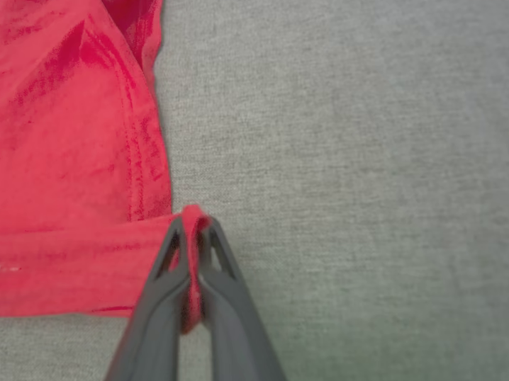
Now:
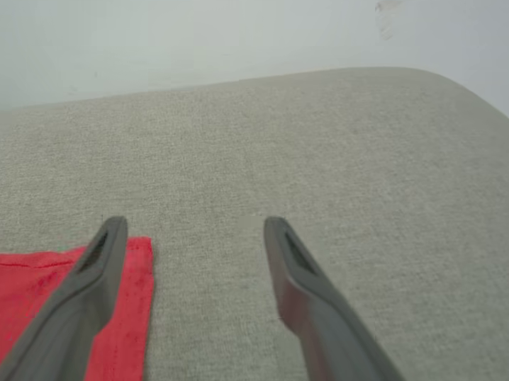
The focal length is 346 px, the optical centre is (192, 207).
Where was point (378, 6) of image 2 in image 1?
out of view
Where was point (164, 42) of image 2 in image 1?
out of view
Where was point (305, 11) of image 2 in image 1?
out of view
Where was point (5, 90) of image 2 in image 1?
out of view
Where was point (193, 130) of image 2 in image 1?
out of view
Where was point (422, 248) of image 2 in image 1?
out of view
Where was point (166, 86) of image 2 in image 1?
out of view
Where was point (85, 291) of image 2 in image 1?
on the gripper
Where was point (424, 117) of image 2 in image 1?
out of view
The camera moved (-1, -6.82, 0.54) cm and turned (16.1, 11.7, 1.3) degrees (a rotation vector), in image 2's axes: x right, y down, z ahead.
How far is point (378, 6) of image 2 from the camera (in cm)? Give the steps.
In image 1: out of view, so can't triangulate
Estimated depth ~ 47.1 cm
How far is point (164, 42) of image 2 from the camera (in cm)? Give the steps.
In image 1: out of view, so can't triangulate
Estimated depth ~ 48.8 cm
